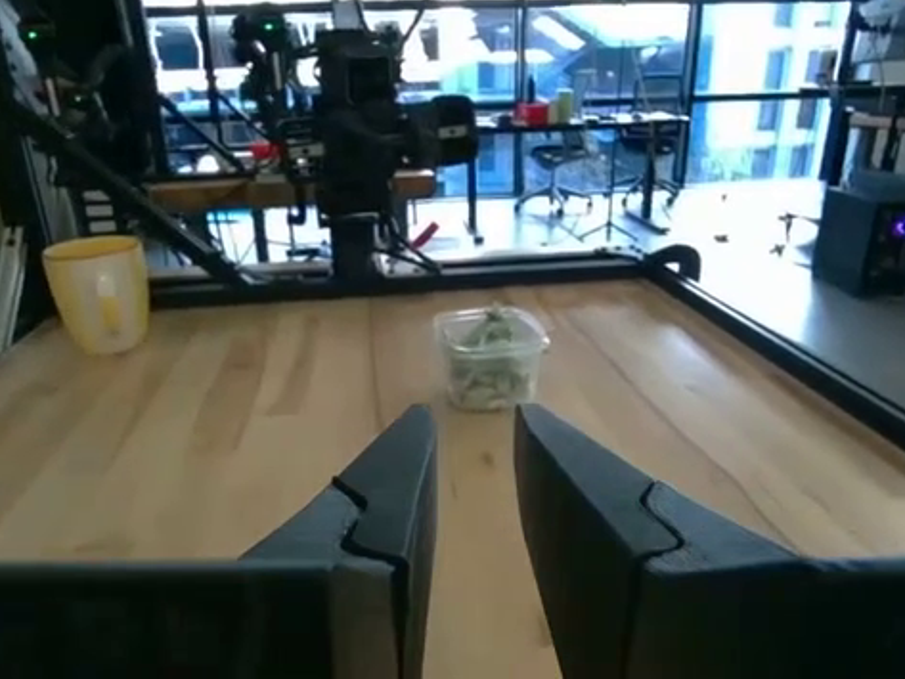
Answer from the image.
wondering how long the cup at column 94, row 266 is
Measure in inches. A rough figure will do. 5
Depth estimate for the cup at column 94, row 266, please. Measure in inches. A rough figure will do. 22
